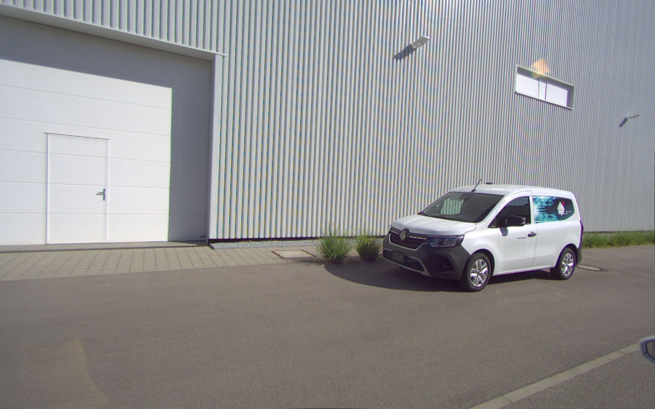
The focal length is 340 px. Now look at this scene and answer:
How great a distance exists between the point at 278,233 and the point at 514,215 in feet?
18.3

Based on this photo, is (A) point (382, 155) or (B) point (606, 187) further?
(B) point (606, 187)

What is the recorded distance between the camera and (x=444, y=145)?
11709 millimetres

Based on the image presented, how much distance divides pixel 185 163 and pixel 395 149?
6144 mm

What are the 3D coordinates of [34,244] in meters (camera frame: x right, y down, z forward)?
(-6.12, 0.76, 6.96)

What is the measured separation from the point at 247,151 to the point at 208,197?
1455mm

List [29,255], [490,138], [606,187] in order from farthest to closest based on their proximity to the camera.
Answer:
[606,187]
[490,138]
[29,255]

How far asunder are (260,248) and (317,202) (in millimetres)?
2255

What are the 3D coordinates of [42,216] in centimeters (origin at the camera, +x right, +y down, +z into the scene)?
(-602, 19, 704)

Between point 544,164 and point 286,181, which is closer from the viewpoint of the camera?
point 286,181

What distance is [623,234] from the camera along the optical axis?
1318cm

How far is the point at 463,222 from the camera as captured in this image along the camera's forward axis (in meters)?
5.60

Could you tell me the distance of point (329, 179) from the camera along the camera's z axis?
9.54 metres

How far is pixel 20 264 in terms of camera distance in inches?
216

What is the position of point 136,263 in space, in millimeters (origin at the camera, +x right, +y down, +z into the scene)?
(-3429, 968, 5958)

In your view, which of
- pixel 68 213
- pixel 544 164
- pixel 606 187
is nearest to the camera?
pixel 68 213

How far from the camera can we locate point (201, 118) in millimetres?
8418

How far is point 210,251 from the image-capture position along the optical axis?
7298mm

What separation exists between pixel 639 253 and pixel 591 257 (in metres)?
3.29

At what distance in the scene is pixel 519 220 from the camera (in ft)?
18.9

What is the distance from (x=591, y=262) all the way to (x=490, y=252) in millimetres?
5023

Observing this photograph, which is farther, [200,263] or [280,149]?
[280,149]

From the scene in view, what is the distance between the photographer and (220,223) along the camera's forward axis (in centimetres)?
819
